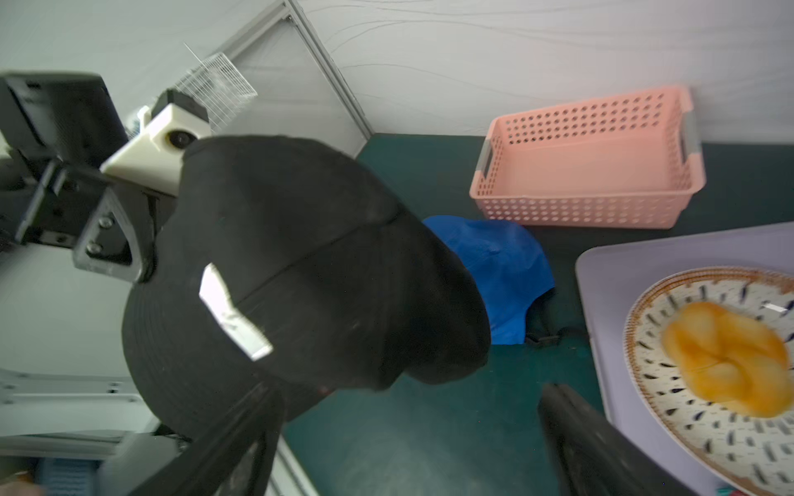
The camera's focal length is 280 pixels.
fingertips to the blue cap near 493,265 along approach axis (centimetres): 27.1
the blue cap near 493,265 left-right relation to gripper: right
the patterned plate near 708,420 lateral offset (centimetres; count right as positive): 30.1
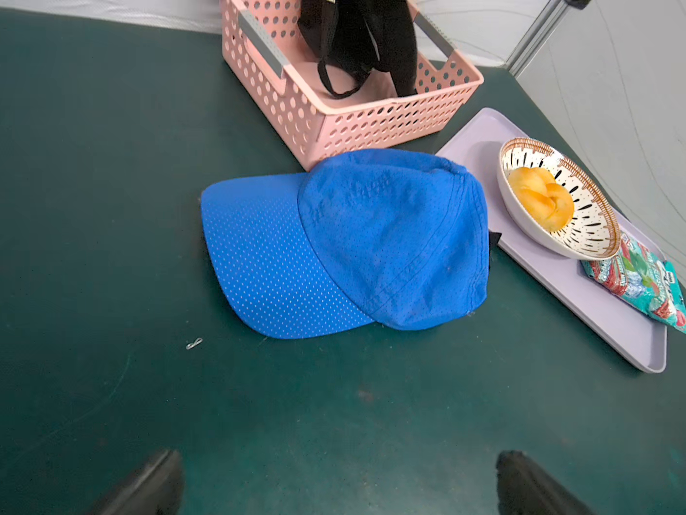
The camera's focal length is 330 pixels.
fingertips to the blue baseball cap near 346,244 along approach axis (centimetres): 19.4
the blue baseball cap near 346,244 lateral offset (centimetres; use signs: + is right): 0.8
